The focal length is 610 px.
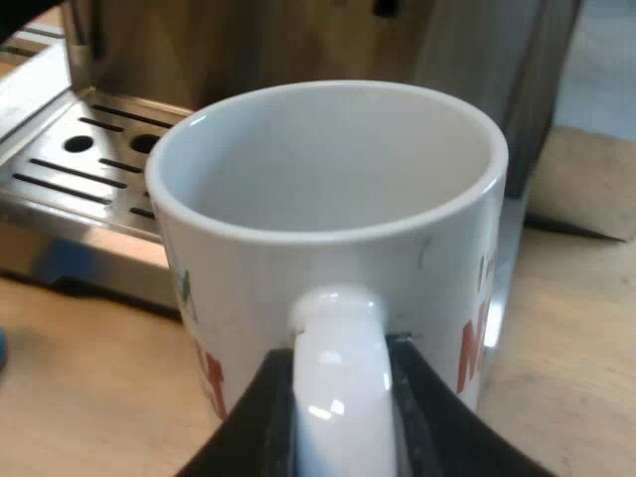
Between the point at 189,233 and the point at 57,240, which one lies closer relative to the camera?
the point at 189,233

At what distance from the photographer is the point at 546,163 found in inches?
15.53

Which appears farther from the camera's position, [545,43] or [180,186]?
[545,43]

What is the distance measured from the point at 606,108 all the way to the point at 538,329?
5.98 inches

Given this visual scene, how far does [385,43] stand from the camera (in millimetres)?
330

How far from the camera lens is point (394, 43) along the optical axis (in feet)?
1.079

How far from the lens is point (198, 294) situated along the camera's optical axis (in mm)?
125

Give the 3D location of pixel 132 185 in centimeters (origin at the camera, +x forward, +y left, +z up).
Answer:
(37.0, 11.8, 3.9)

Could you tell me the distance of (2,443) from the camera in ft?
1.024

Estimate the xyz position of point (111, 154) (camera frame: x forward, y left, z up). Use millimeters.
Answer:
(390, 137, 60)

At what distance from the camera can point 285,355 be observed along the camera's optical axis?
10.1 cm

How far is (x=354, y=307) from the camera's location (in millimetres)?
110

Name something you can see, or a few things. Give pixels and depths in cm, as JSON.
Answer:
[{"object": "mug", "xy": [328, 199], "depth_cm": 17.4}, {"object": "slotted metal drip tray", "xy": [79, 149], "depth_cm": 39.5}]

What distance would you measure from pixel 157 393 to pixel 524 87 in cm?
25.7

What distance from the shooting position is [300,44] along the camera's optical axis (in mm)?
346

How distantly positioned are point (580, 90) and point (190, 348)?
30.5 cm

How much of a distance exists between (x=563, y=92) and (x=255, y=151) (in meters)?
0.310
